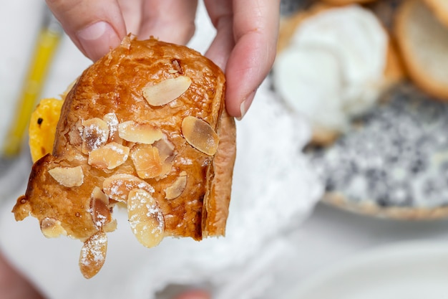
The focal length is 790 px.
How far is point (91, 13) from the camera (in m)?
0.254
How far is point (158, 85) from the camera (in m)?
0.234
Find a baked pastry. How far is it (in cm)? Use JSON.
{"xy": [137, 150], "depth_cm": 22.9}
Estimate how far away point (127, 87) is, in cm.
23.4
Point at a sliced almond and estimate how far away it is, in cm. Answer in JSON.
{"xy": [145, 218], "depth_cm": 22.6}
